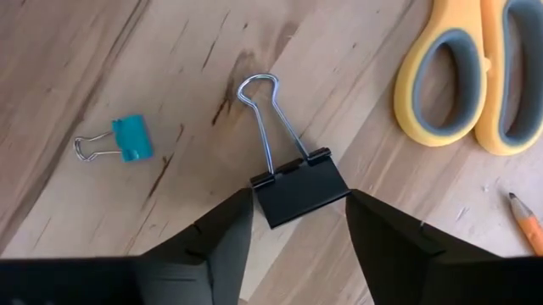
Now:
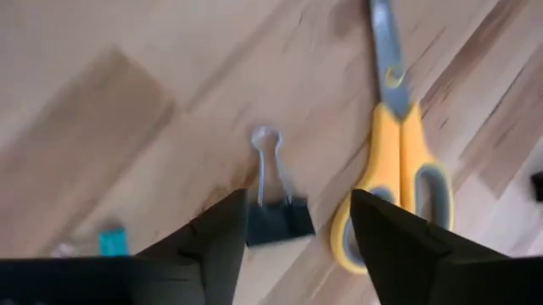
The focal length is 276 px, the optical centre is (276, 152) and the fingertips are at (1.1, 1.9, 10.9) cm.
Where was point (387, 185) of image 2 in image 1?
[463, 29]
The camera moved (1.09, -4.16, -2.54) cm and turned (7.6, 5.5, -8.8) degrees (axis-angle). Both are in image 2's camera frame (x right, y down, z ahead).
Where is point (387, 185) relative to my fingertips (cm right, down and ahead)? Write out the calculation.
Same point in image 1: (463, 29)
Lens distortion: small
Corrected for the turn = (463, 29) rotated by (-7.6, -5.5, 8.8) degrees = (432, 101)
Shift in y = 101 - 185 = -84 px
Pixels from centre = 101 - 152 = -51 px
Depth = (focal length * move down - pixels from centre * move ahead) / shift = (276 * (-4.16) - (-51) * (-2.54)) / (-84) = (-1148.16 - 129.54) / (-84) = -1277.7 / (-84) = 15.2 cm
Right of the camera = (x - centre x) * depth / focal length = (387 - 276) * 15.2 / 276 = 6.1 cm
Down from the camera = (y - centre y) * depth / focal length = (185 - 152) * 15.2 / 276 = 1.8 cm
From the fingertips = (right, down, depth) - fingertips = (6.1, 1.8, 15.2) - (1.1, 1.9, 10.9) = (5.0, -0.1, 4.3) cm
Between the fingers? no
